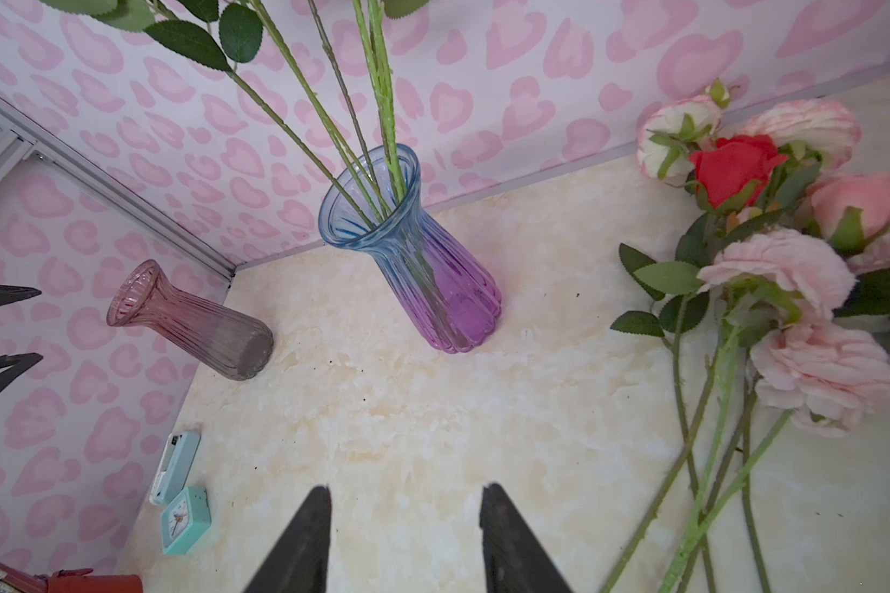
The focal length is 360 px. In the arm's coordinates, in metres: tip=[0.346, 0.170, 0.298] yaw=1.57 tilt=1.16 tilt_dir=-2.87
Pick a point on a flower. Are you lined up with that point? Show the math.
Flower: at (829, 376)
Going straight down, the gripper lands at: (580, 550)
Offset right in the image ≈ 0.182 m
Offset up in the image ≈ 0.082 m
Image right, in the arm's axes = (cos(yaw), sin(yaw)) = (cos(1.57), sin(1.57)) = (0.001, 1.000)
Image up, in the arm's axes = (-sin(yaw), cos(yaw)) = (-1.000, 0.001)
Move = offset right · image right + offset up · image up = 0.182 · (0.001, 1.000) + 0.082 · (-1.000, 0.001) = (-0.082, 0.182) m
Goal = tip + move = (0.346, 0.170) + (-0.082, 0.182) = (0.264, 0.352) m
Distance to move = √((-0.082)² + 0.182²) = 0.200 m
Lined up (within 0.02 m)? 0.200 ≥ 0.02, so no
